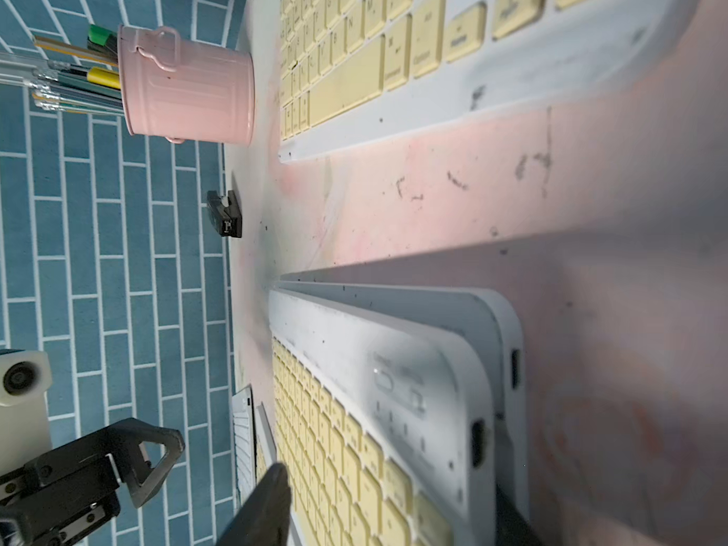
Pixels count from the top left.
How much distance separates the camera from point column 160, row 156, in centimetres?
Depth: 66 cm.
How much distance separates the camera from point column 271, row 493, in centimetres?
Depth: 9 cm.
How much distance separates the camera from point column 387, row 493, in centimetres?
Depth: 12 cm.
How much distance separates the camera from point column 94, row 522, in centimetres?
Depth: 26 cm.
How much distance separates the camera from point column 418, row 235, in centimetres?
Depth: 12 cm.
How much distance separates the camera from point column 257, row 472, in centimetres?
Depth: 44 cm.
